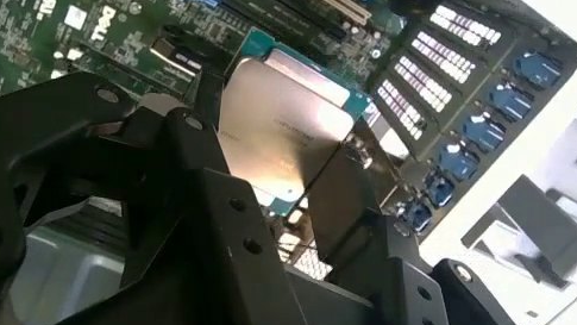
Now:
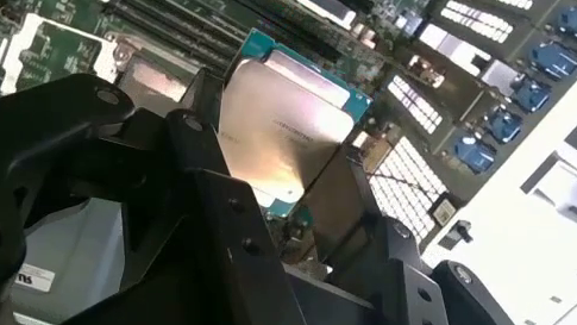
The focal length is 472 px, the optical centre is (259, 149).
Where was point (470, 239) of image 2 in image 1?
out of view
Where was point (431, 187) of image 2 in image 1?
hidden
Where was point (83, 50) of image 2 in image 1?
hidden
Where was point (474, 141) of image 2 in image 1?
hidden
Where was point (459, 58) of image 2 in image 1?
[386, 143]
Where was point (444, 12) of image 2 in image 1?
[380, 90]
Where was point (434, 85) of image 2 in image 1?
[364, 165]
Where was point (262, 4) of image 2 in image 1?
hidden
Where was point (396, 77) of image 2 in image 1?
hidden
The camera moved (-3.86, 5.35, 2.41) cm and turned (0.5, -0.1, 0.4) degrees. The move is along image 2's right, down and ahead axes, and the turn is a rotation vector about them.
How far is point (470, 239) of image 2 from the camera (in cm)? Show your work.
Same point in image 1: out of view, so can't triangulate
Estimated depth: about 23.5 cm
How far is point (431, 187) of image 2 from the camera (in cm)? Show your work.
Same point in image 1: hidden, so can't triangulate
Estimated depth: about 28.5 cm
